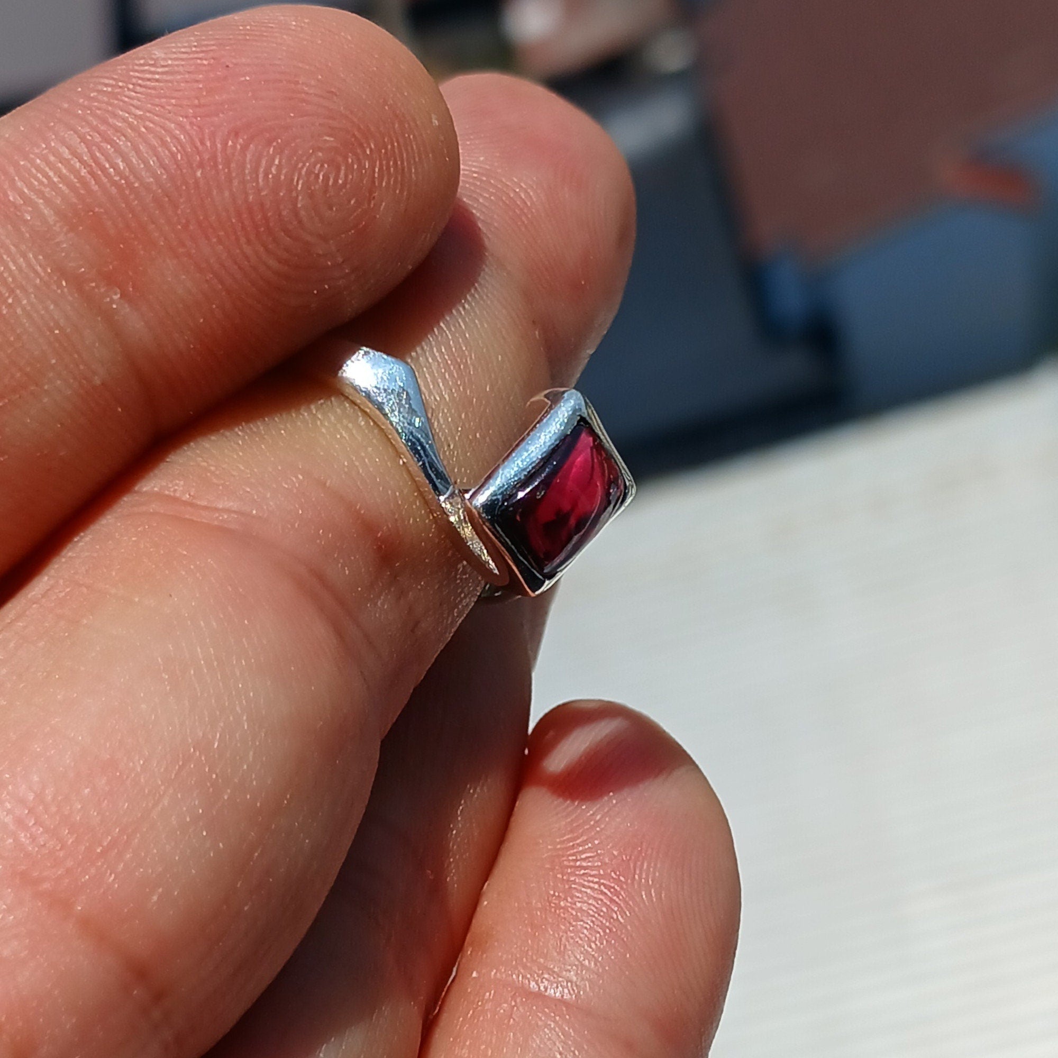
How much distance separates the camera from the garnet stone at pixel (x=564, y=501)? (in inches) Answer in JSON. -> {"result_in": 3.3}
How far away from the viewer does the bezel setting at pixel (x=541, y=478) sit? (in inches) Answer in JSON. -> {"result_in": 3.3}
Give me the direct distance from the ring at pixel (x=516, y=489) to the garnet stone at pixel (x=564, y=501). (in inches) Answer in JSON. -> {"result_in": 0.1}
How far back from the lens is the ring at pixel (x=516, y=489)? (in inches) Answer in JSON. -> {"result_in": 3.2}
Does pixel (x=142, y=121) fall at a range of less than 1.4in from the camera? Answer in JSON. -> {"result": false}
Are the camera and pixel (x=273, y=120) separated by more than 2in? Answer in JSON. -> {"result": true}
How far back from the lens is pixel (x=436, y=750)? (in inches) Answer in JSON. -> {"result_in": 3.7}
